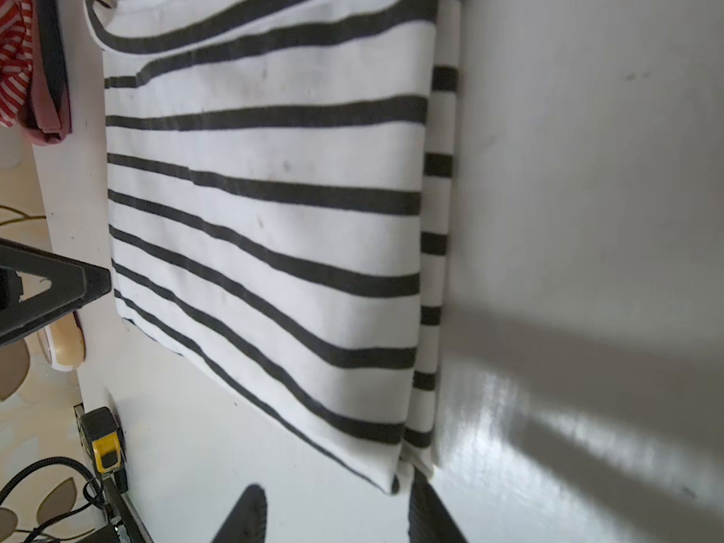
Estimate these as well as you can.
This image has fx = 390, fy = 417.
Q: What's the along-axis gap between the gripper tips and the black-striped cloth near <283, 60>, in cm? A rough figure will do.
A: 5 centimetres
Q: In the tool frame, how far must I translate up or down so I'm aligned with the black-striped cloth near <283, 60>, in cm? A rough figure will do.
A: Up by 9 centimetres
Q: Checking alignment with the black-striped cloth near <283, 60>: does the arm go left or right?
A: Left
